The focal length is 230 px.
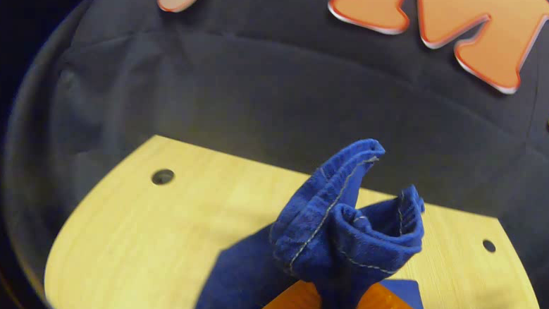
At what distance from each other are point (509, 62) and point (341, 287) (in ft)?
1.451

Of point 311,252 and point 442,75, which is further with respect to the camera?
point 442,75

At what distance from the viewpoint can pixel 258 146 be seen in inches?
19.53

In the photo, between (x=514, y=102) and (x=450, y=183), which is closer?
(x=514, y=102)

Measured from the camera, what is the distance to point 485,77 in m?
0.233

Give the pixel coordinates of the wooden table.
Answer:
(121,249)

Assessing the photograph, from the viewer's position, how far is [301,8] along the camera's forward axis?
29.2 centimetres

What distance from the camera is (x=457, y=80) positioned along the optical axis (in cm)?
26.3

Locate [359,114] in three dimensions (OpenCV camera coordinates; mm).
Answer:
(151, -85, 383)

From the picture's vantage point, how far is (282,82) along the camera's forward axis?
393mm

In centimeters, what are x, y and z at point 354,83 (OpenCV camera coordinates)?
(12.9, -14.2, 35.3)

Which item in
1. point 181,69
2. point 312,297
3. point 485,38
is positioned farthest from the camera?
point 181,69

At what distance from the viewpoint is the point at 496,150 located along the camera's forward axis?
11.88 inches

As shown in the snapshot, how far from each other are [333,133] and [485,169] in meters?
0.371

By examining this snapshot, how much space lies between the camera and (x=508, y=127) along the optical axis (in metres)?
0.259

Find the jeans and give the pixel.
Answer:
[340,228]

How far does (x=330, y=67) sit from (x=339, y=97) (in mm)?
65

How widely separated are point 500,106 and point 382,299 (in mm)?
433

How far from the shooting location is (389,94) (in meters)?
0.338
